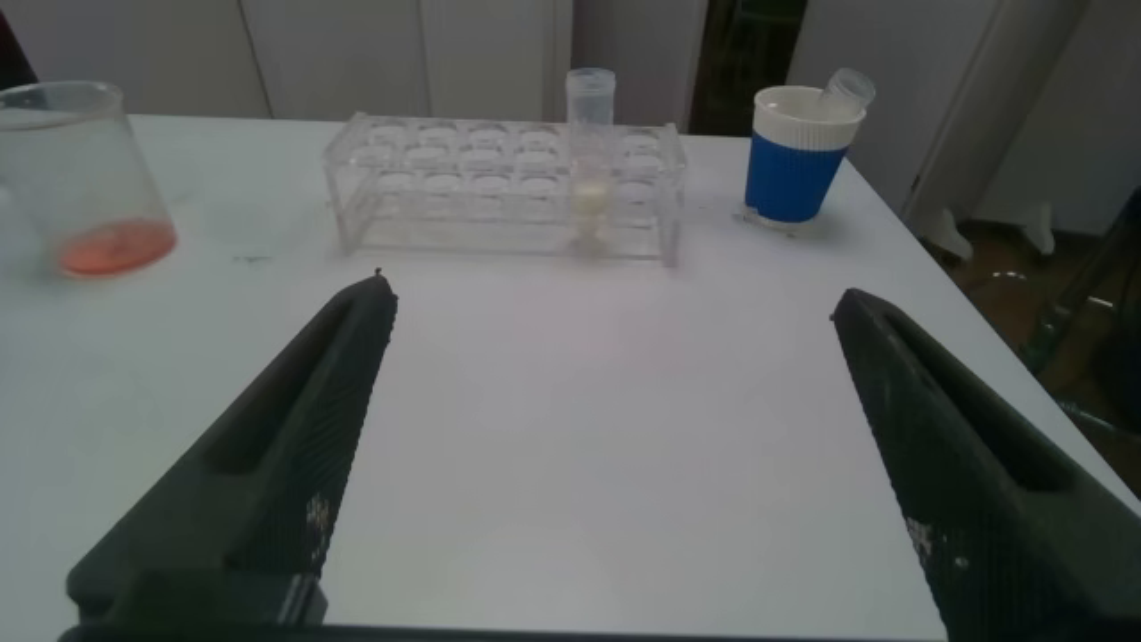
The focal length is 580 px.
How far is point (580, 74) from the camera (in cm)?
36.9
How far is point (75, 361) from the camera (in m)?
0.325
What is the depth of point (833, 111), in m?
0.416
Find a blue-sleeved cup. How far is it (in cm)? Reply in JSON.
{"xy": [803, 132], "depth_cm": 40.1}
